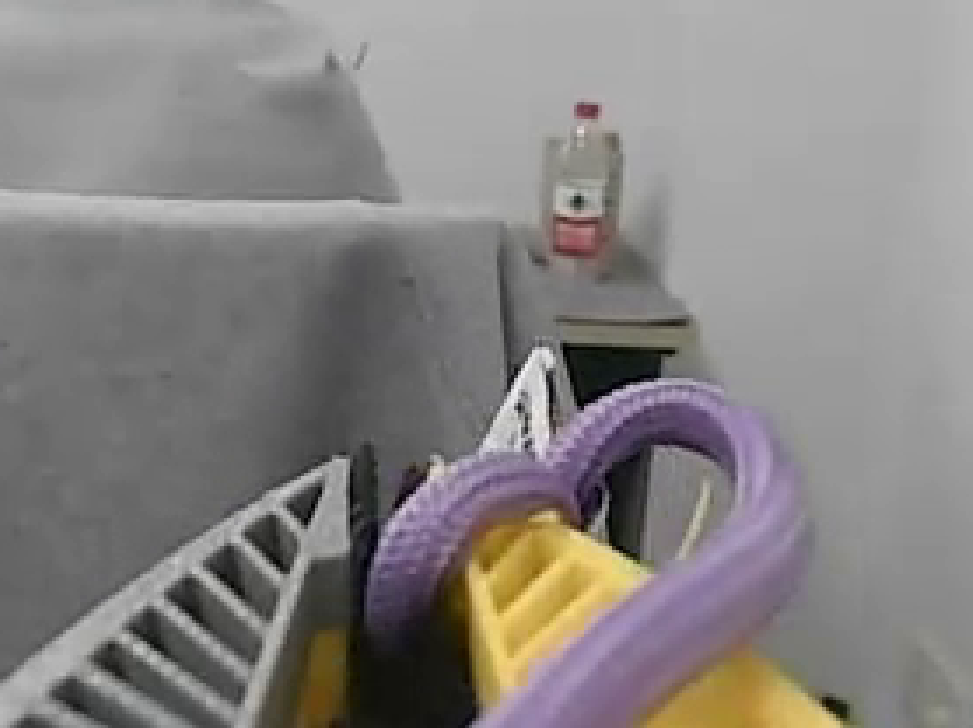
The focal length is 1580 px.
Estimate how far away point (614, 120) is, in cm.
221.5
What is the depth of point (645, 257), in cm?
222.1
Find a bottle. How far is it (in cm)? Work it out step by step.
Pixel: (589, 152)
Edges: (582, 103), (582, 274)
Size in pixels = 274 − 103 = 171 px
Physical size ≈ 23.5 cm
Distance = focal length × physical size ÷ size in pixels = 1580 × 23.5 ÷ 171 = 217.1 cm
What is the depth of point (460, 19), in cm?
217.3
